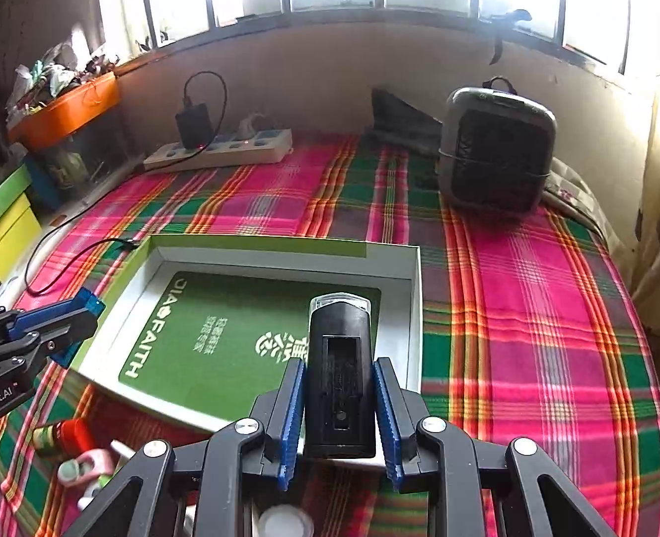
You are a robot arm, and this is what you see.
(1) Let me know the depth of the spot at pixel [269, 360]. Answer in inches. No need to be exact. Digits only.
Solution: 8
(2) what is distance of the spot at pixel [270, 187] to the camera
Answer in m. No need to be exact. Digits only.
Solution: 0.36
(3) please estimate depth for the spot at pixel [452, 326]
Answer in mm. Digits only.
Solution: 208
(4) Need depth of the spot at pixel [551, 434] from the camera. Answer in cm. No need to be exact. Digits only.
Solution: 14
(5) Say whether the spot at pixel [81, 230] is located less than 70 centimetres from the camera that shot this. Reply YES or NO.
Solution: YES
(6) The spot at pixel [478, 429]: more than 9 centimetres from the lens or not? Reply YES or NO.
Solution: YES
